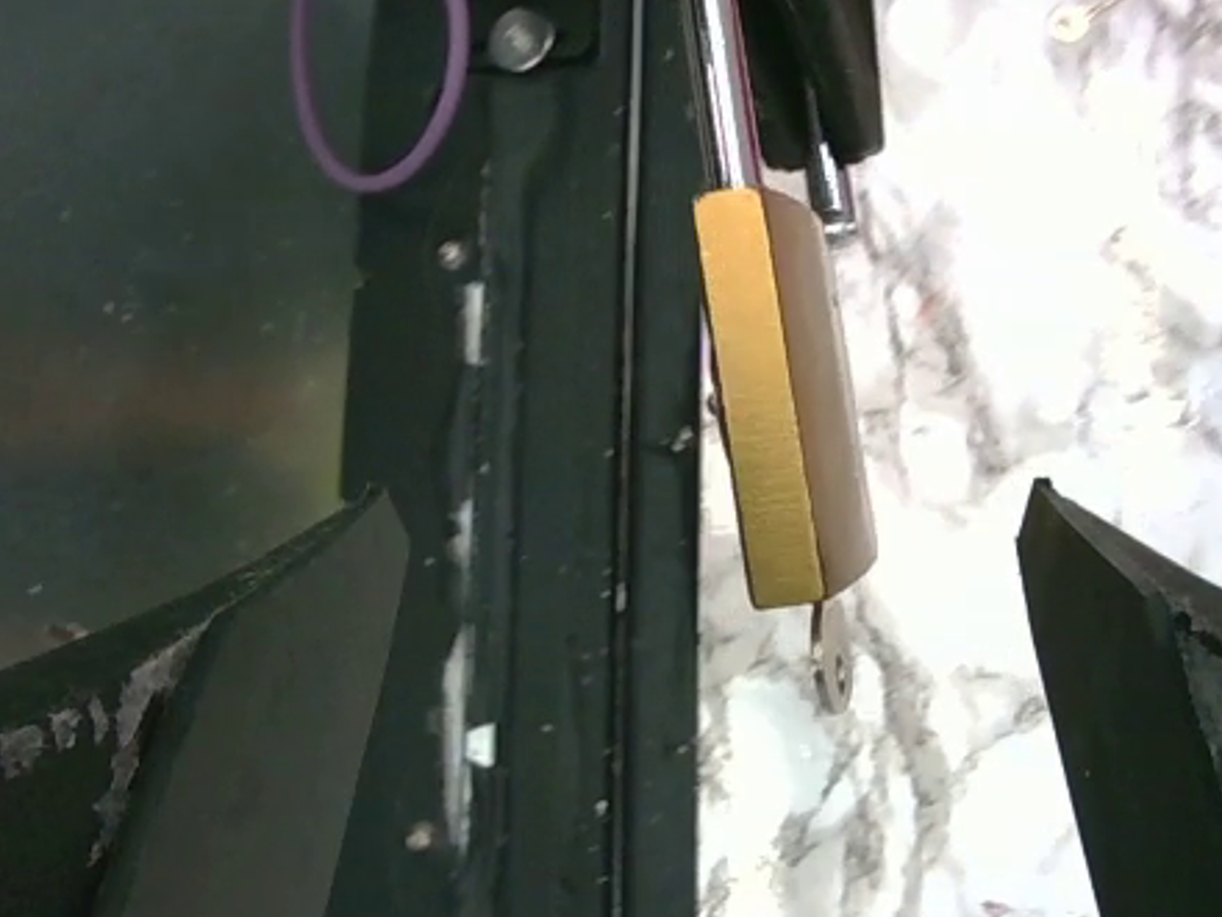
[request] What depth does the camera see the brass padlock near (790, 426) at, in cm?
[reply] 12.9
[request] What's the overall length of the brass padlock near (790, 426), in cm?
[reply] 4.9
